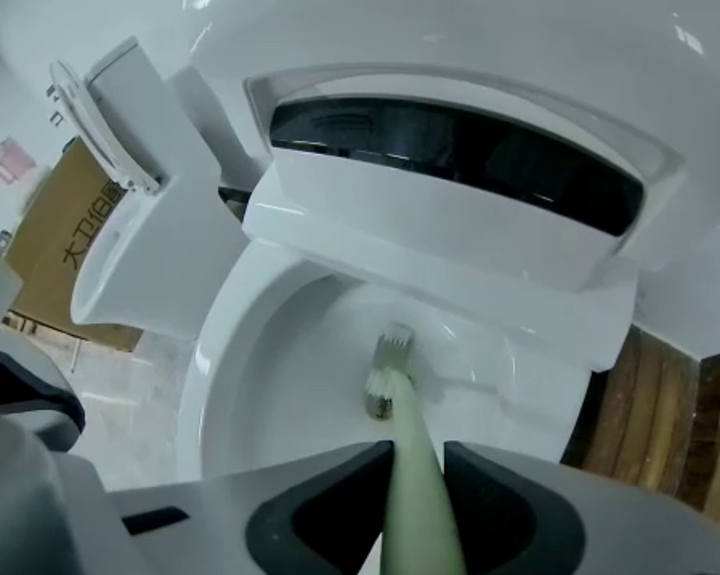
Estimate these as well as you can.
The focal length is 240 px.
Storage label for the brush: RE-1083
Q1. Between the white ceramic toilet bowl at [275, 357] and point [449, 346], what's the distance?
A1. 249 millimetres.

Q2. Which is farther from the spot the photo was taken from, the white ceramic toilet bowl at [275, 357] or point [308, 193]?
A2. The white ceramic toilet bowl at [275, 357].

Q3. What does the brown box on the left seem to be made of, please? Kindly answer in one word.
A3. Cardboard

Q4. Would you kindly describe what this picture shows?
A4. A gripper with grey and black jaws holds a pale green brush inside a white toilet bowl, with another white toilet and a brown box with dark writing off to the left.

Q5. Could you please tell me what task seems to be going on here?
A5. Scrubbing a toilet bowl

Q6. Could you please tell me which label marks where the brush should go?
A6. The brush should go to the place labelled RE-1083.

